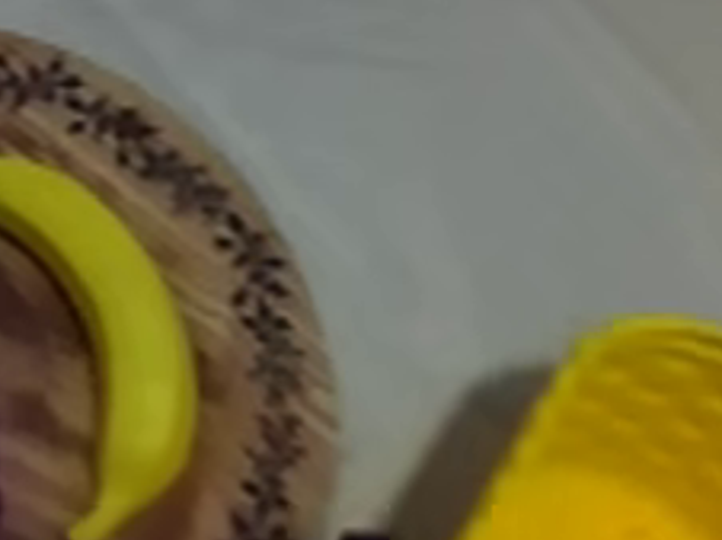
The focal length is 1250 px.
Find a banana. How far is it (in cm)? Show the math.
Position in the image: (20, 193)
Endpoints: (36, 164), (149, 501)
Size in pixels = sqrt((149 - 36)^2 + (501 - 164)^2) = 355 px
Real size: about 12.5 cm
Distance = focal length * real size / size in pixels = 1250 * 12.5 / 355 = 44.0 cm
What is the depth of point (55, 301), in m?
0.44
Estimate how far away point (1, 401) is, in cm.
41.9
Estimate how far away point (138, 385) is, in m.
0.41
